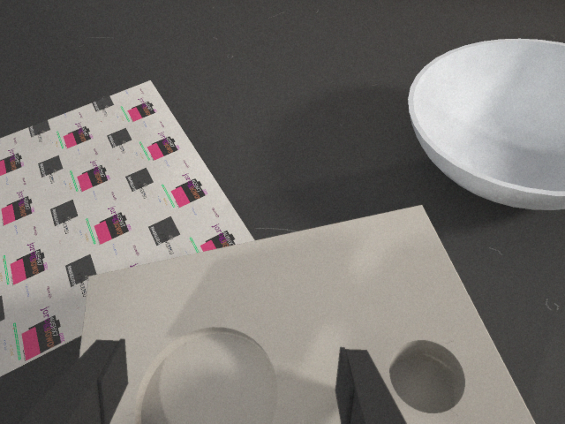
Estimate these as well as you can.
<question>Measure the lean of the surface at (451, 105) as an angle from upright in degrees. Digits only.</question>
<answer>46</answer>
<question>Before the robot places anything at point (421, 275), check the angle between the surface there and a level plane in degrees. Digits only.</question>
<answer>0</answer>
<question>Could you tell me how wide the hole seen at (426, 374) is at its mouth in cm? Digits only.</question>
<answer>2.5</answer>
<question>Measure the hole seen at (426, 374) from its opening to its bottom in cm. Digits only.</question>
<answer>1.8</answer>
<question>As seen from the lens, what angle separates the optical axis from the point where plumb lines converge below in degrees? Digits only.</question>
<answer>40</answer>
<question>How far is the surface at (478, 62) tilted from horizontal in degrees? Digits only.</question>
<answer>65</answer>
